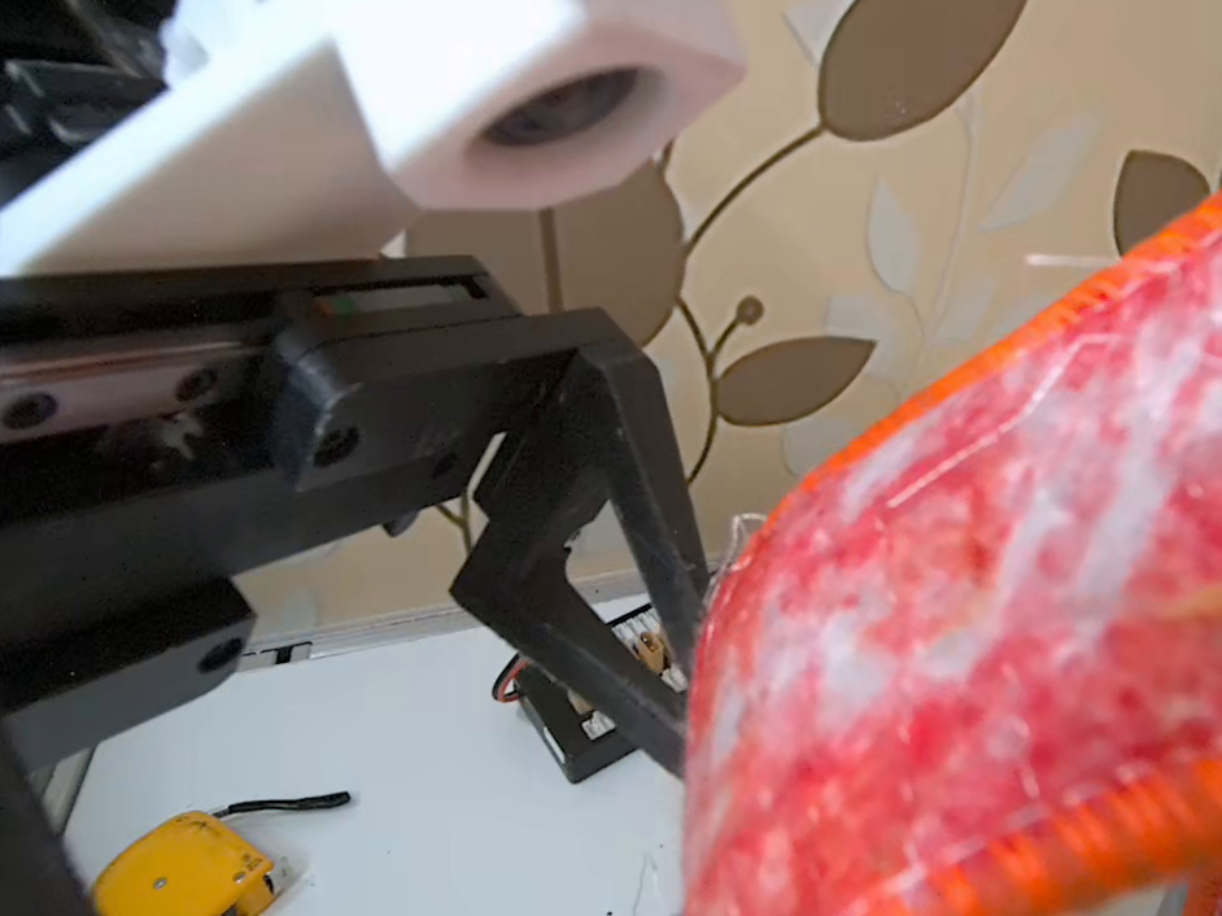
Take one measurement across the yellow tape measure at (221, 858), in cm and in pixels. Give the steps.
Real size ≈ 5.5 cm
Edge pixels: (186, 812), (262, 912)
Size in the image = √((262 − 186)² + (912 − 812)²) = 126 px
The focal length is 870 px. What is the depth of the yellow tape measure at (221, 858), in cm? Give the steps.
Depth = focal length × real size ÷ size in the image = 870 × 5.5 ÷ 126 = 38.0 cm
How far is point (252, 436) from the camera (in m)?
0.141
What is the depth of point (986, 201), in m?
0.542
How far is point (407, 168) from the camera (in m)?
0.086
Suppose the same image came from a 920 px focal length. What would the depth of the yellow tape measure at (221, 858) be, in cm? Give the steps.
Depth = focal length × real size ÷ size in the image = 920 × 5.5 ÷ 126 = 40.2 cm
